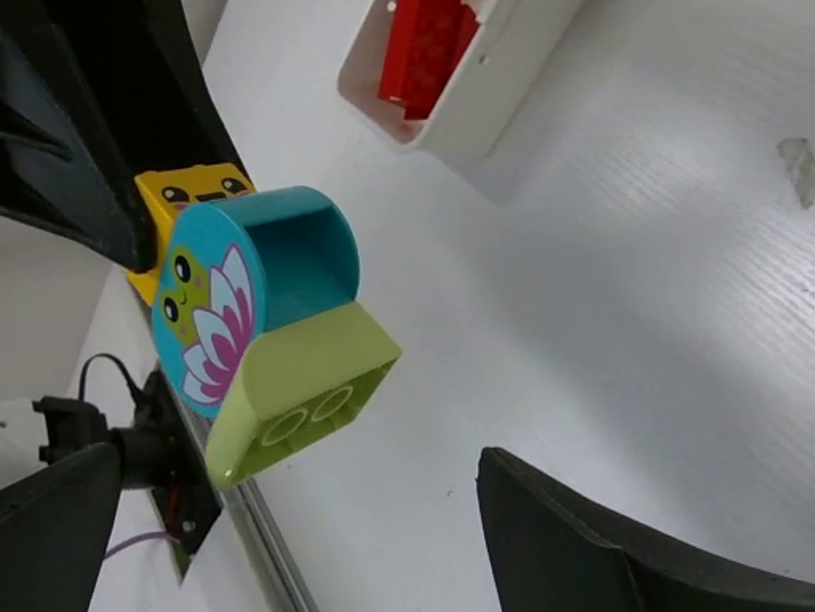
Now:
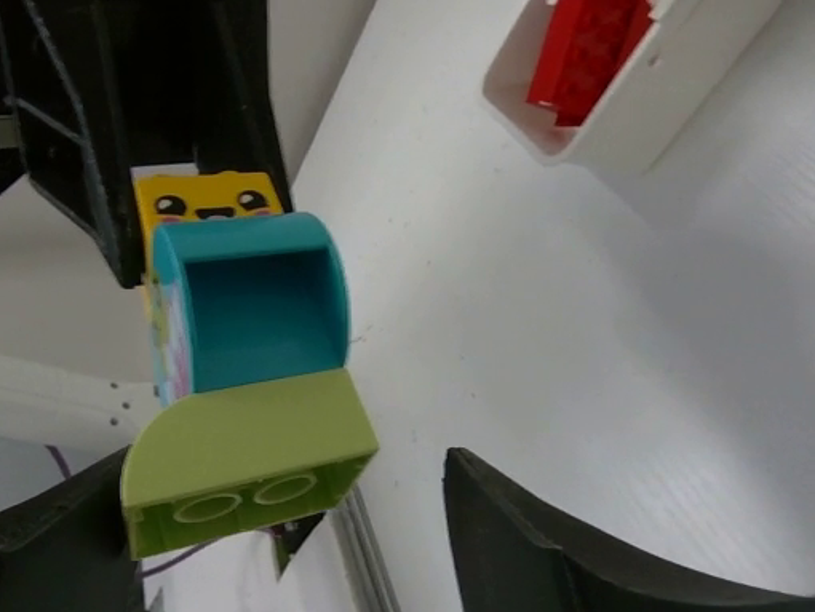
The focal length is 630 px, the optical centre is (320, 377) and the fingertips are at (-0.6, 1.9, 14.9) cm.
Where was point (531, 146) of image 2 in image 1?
[386, 136]
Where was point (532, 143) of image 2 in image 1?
[387, 133]
